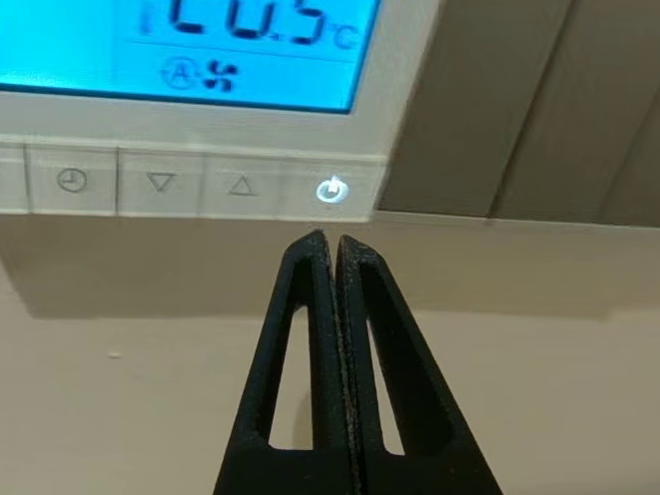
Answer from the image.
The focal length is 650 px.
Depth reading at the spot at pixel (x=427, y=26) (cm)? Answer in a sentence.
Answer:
It's about 12.3 cm away.
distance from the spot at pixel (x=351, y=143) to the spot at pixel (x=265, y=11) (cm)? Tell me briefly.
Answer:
Looks like 3.2 cm.
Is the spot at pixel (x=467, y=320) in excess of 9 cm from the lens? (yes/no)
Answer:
yes
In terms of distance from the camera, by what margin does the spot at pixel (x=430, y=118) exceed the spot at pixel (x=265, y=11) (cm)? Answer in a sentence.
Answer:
The spot at pixel (x=430, y=118) sits 2.3 cm further back.
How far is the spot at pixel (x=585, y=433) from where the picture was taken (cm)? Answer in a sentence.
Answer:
The camera is 26.3 cm from the spot at pixel (x=585, y=433).
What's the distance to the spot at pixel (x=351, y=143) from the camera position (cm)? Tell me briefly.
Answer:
Depth: 13.4 cm.
